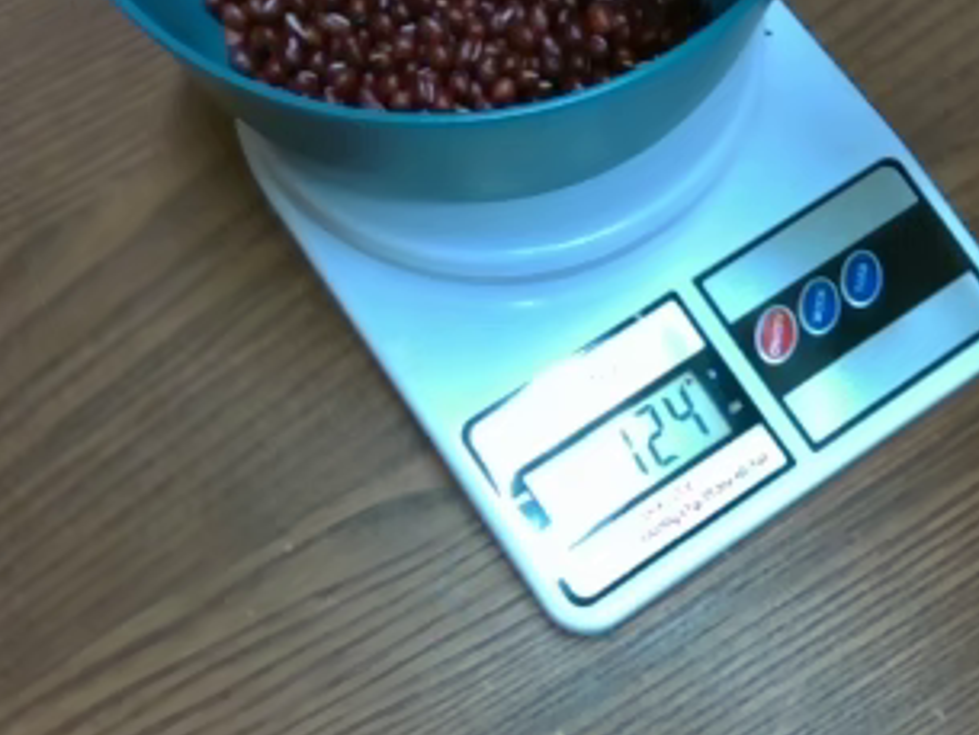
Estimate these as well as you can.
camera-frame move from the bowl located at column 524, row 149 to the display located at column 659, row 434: 1.1 inches right, 2.2 inches down and 2.1 inches forward
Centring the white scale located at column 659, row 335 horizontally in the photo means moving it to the left.
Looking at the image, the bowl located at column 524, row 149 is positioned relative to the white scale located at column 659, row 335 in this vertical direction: up.
